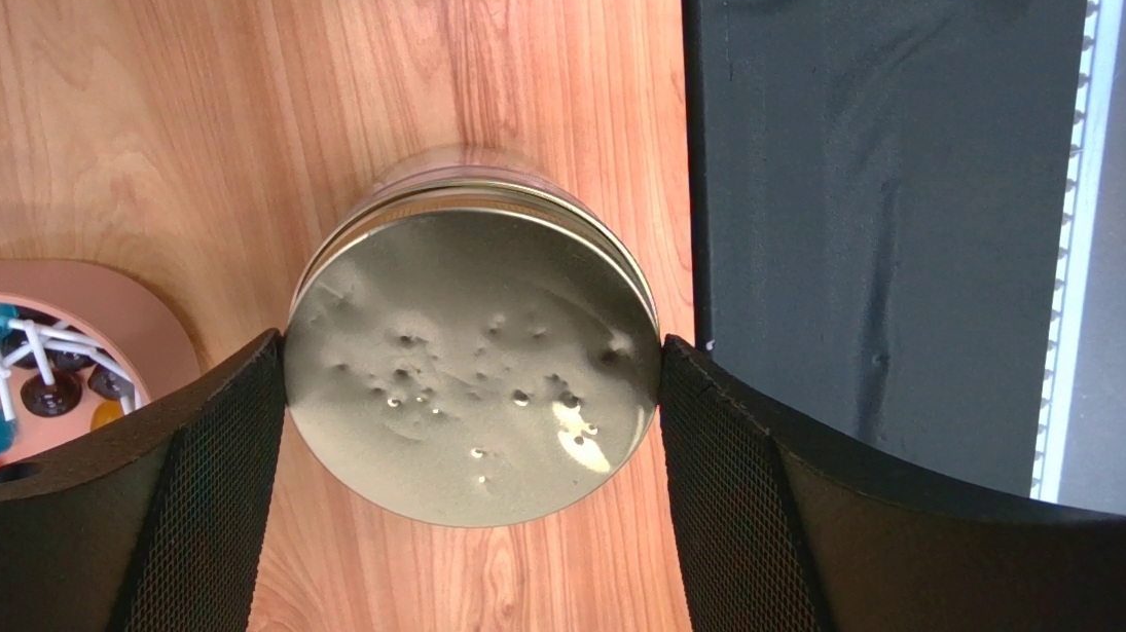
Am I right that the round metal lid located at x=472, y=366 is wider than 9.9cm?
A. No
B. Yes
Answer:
A
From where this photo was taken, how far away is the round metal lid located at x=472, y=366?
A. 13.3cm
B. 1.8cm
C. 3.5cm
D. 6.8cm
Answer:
A
